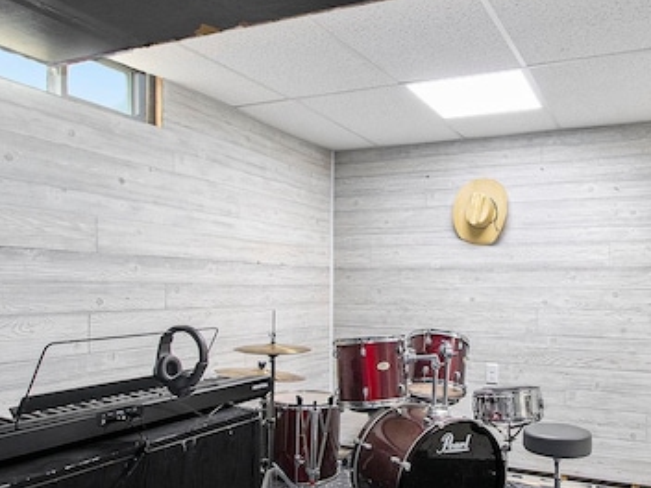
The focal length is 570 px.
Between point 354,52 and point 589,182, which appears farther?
point 589,182

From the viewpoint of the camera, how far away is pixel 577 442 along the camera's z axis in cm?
256

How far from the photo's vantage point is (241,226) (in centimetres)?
370

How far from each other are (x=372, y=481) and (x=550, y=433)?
93 cm

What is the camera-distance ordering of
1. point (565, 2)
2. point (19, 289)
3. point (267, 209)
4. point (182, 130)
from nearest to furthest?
point (565, 2) → point (19, 289) → point (182, 130) → point (267, 209)

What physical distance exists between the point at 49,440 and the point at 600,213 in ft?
11.0

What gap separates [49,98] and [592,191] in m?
3.13

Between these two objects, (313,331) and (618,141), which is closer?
(618,141)

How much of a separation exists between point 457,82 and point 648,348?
2.11 meters

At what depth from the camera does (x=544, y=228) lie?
379 centimetres

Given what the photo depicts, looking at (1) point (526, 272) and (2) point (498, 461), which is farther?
(1) point (526, 272)

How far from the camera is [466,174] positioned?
4.10m

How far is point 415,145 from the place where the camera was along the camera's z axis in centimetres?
432

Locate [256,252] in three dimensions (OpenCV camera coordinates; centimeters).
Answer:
(-43, 6, 381)

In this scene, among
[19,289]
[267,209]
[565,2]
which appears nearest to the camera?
[565,2]

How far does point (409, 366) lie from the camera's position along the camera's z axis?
3.46m

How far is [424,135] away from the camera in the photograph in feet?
13.3

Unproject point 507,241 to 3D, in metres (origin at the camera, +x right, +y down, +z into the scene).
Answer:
(1.32, -0.02, 3.93)

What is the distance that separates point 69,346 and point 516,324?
2735mm

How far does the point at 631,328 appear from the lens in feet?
11.3

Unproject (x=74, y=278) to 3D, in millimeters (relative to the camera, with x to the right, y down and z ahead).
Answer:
(-1095, 163, 2739)

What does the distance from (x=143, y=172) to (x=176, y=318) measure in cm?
78

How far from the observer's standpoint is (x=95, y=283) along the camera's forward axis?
2822mm
